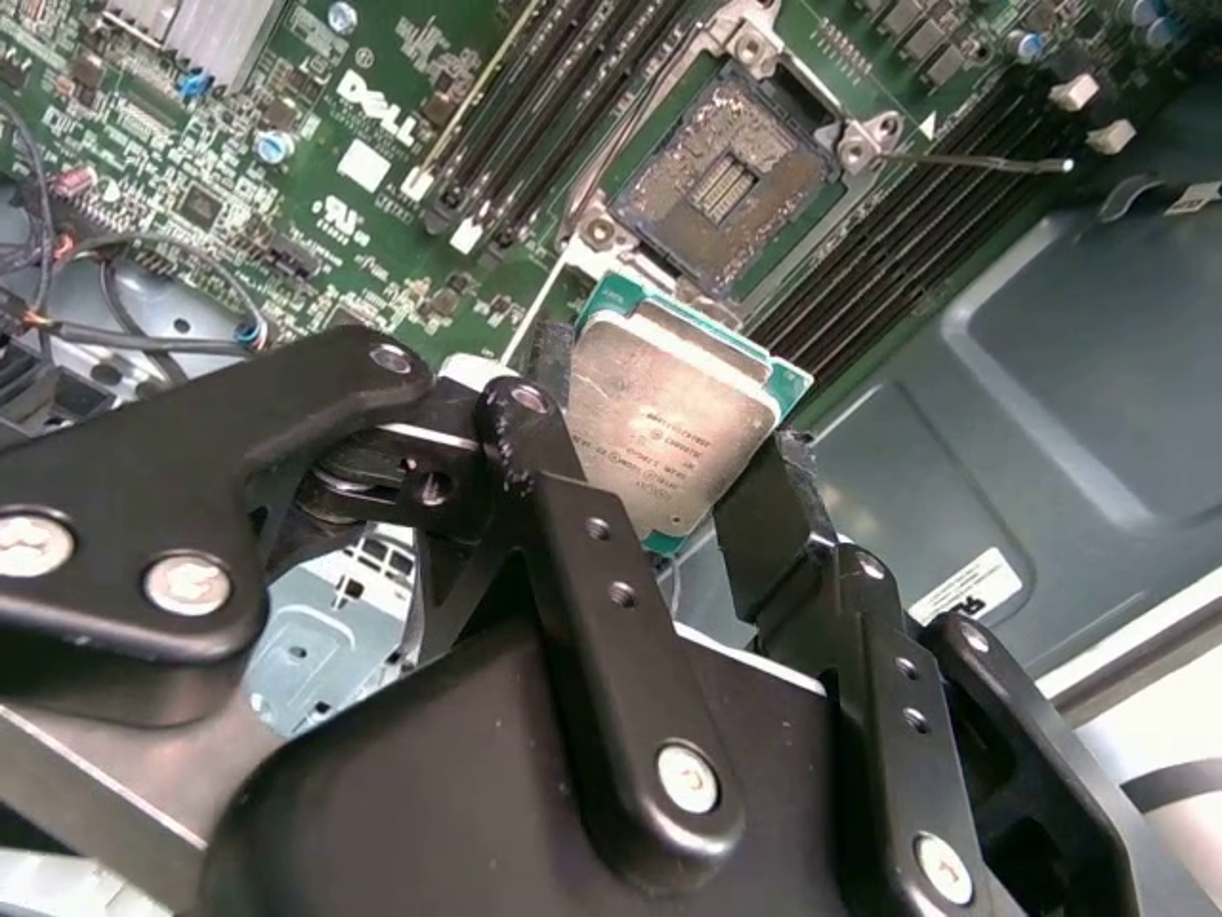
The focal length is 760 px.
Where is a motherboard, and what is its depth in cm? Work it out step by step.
Position in the image: (430, 172)
Endpoints: (56, 195), (1056, 195)
Apparent size = 1056 − 56 = 1000 px
True size ≈ 33.0 cm
Distance from the camera = focal length × true size / apparent size = 760 × 33.0 / 1000 = 25.1 cm
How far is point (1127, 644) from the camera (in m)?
0.153
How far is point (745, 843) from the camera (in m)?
0.068
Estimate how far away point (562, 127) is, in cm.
23.5
